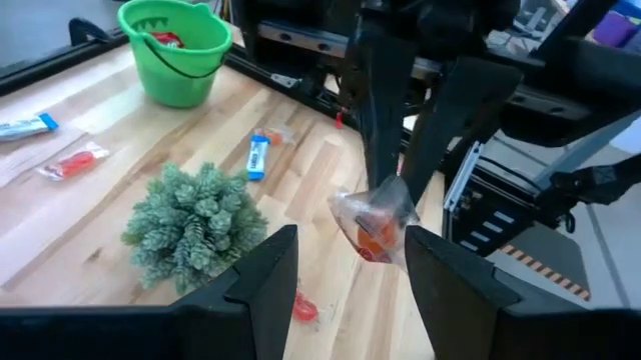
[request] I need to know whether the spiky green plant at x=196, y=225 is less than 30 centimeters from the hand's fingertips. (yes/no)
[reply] Yes
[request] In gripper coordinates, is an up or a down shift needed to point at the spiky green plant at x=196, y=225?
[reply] Down
